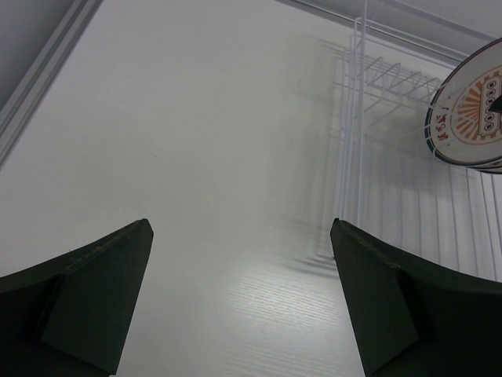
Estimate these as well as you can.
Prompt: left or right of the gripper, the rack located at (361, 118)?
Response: The rack located at (361, 118) lies to the gripper's right.

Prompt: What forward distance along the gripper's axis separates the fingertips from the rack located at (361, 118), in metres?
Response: Measured along the approach axis, the fingertips are short of the rack located at (361, 118) by 0.33 metres.

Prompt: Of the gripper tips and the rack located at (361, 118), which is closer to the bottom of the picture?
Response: The gripper tips are nearer the bottom of the picture than the rack located at (361, 118).

